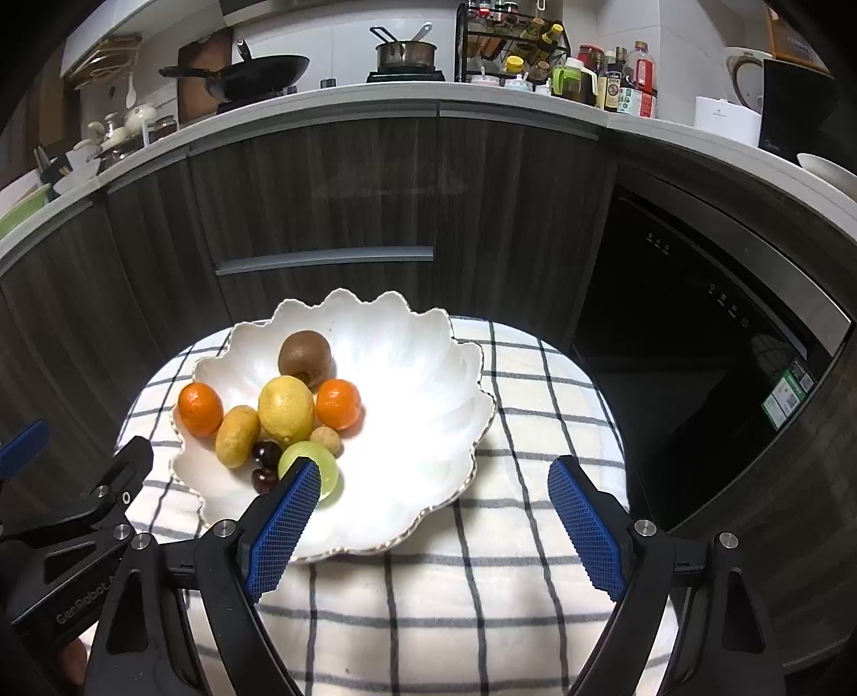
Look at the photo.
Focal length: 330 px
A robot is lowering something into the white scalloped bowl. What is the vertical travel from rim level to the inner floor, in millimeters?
Approximately 63 mm

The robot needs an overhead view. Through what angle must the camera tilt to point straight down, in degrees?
Approximately 50°

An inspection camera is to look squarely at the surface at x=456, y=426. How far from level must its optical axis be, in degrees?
Approximately 35°

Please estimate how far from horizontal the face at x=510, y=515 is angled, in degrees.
Approximately 0°

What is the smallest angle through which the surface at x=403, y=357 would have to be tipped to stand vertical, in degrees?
Approximately 45°

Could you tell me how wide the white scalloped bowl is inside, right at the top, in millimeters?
Approximately 269 mm

